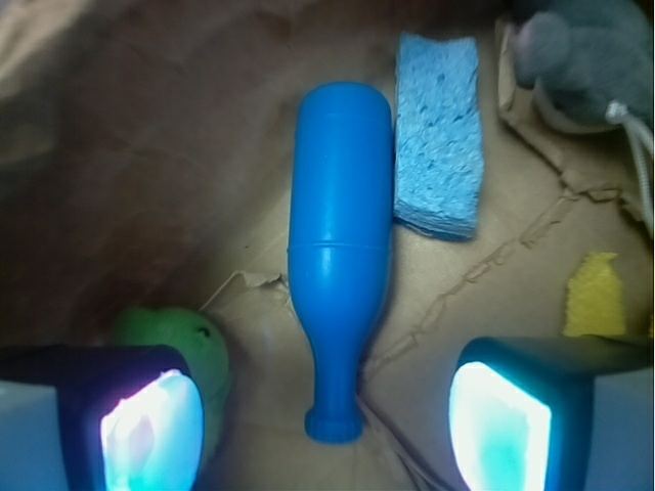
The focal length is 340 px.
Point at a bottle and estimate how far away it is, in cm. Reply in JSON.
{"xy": [338, 256], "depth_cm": 10.0}
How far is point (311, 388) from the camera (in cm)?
11.9
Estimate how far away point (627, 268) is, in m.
0.102
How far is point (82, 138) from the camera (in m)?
0.077
